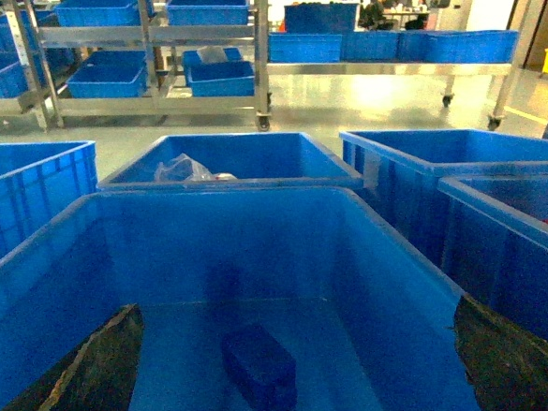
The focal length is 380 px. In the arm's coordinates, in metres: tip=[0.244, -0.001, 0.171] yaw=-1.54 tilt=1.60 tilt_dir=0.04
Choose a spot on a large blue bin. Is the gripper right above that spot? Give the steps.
Large blue bin: pixel (67, 235)
Going straight down, the gripper lands: below the image
Gap right in the image: about -0.201 m
Gap up in the image: about 0.247 m
Image right, in the arm's axes = (cos(yaw), sin(yaw)) = (cos(-1.54), sin(-1.54)) = (0.031, -1.000)
Image up, in the arm's axes = (-sin(yaw), cos(yaw)) = (1.000, 0.031)
Move = gap right * image right + gap up * image up = -0.201 * (0.031, -1.000) + 0.247 * (1.000, 0.031) = (0.241, 0.209) m
Target = tip + move = (0.244, -0.001) + (0.241, 0.209) = (0.485, 0.208) m
Length of the move = sqrt(0.241^2 + 0.209^2) = 0.319 m
Lined up (within 0.02 m)? 0.319 >= 0.02, so no
